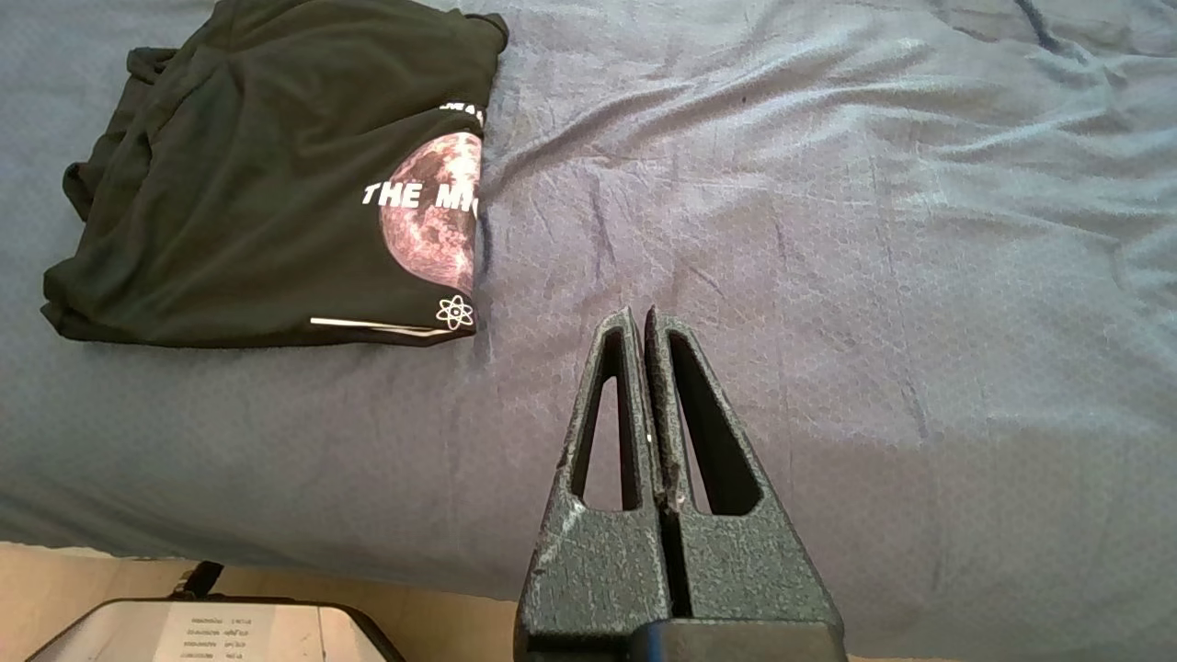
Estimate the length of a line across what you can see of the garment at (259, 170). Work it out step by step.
True span ≈ 26.4 cm
Edges: (89, 159), (478, 186)
Span in pixels = √((478 - 89)² + (186 - 159)²) = 390 px
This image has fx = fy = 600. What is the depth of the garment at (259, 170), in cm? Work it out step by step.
Depth = focal length × true span / span in pixels = 600 × 26.4 / 390 = 40.6 cm
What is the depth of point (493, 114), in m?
0.442
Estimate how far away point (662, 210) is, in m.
0.379
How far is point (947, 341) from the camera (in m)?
0.330
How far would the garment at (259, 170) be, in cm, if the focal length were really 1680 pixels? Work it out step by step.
Depth = focal length × true span / span in pixels = 1680 × 26.4 / 390 = 113.7 cm
